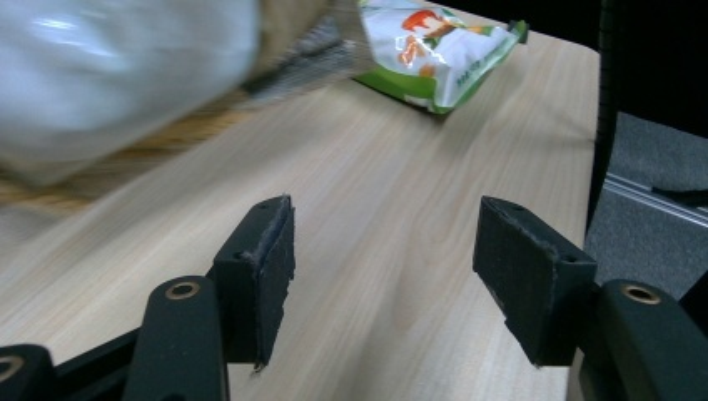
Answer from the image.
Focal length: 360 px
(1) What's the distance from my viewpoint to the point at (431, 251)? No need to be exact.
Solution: 18 cm.
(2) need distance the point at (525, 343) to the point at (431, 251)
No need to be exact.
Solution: 10 cm.
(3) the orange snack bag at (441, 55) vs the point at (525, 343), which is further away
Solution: The orange snack bag at (441, 55).
